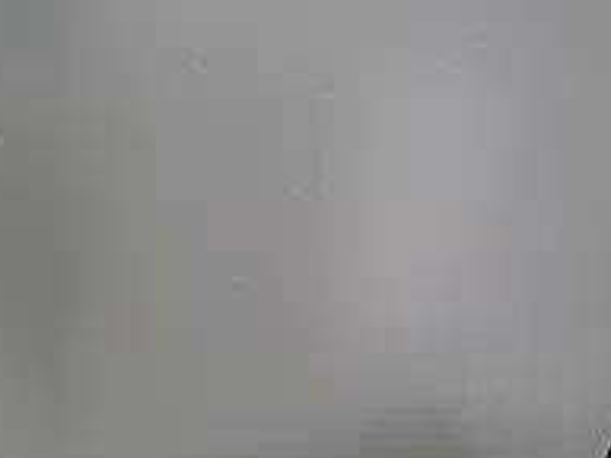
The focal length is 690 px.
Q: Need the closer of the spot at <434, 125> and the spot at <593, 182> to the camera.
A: spot at <434, 125>
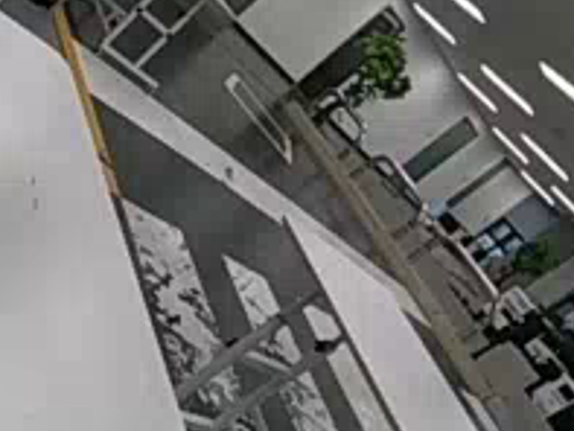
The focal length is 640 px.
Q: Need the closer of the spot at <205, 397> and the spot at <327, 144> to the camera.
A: spot at <205, 397>
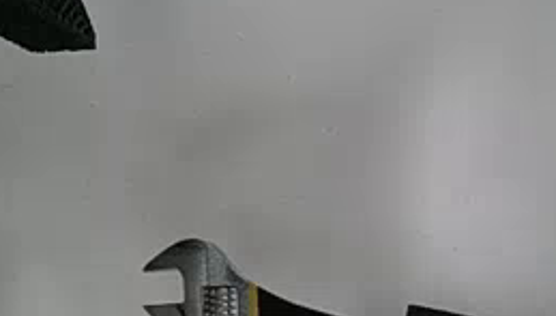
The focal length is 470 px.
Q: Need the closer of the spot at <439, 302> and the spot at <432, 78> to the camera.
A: spot at <432, 78>
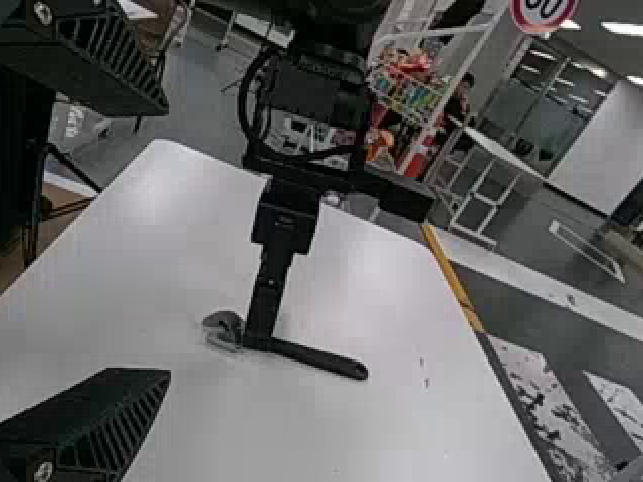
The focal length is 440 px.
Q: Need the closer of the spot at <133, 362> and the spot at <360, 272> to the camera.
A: spot at <133, 362>
